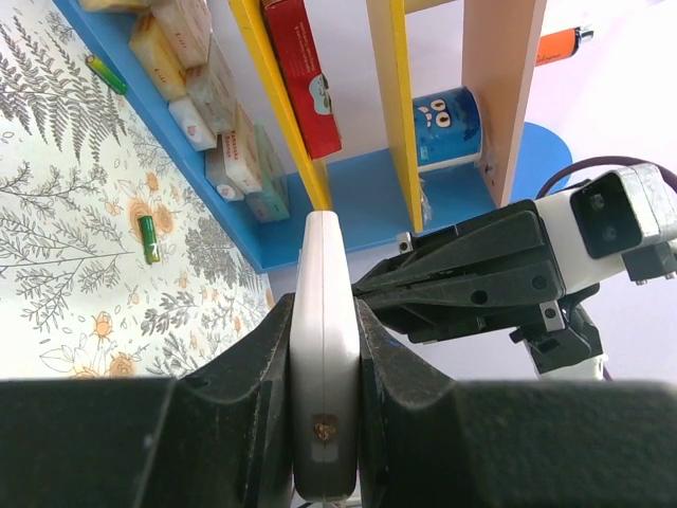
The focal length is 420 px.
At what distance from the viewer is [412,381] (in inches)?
2.99

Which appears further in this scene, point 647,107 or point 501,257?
point 647,107

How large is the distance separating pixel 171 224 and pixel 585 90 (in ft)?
2.35

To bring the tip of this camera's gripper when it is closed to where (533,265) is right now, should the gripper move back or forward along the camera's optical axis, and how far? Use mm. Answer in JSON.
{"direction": "forward", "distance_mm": 79}

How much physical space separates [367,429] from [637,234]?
0.20 metres

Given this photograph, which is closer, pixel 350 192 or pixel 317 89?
pixel 317 89

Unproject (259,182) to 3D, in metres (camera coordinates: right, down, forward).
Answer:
(-0.096, -0.102, 0.564)

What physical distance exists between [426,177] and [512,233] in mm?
457

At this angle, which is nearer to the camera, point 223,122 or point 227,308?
point 223,122

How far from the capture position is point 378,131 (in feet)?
2.55

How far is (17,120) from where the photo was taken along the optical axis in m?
0.26

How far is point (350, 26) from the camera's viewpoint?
0.79 m

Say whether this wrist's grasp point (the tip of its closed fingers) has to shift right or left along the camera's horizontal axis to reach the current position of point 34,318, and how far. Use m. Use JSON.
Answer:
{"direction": "left", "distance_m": 0.172}

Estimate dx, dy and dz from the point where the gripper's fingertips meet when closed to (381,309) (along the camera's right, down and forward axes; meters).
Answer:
(0.031, 0.012, 0.091)

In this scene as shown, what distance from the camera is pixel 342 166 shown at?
0.77 meters

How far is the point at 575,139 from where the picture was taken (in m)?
0.72

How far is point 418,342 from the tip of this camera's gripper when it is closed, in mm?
149

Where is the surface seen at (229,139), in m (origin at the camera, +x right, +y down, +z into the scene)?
(-0.128, -0.150, 0.524)

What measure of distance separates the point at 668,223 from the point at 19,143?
0.37 m

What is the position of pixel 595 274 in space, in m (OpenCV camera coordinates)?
(0.151, 0.010, 0.234)

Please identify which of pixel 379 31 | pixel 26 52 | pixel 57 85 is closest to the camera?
pixel 26 52

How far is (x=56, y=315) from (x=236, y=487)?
0.26 meters

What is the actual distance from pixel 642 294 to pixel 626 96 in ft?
1.18

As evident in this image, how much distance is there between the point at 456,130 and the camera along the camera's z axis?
0.56 m

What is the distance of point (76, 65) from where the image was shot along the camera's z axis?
33.6 cm

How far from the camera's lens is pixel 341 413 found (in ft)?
0.31

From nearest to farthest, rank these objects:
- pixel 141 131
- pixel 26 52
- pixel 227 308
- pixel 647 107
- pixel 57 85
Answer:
pixel 26 52, pixel 57 85, pixel 141 131, pixel 227 308, pixel 647 107
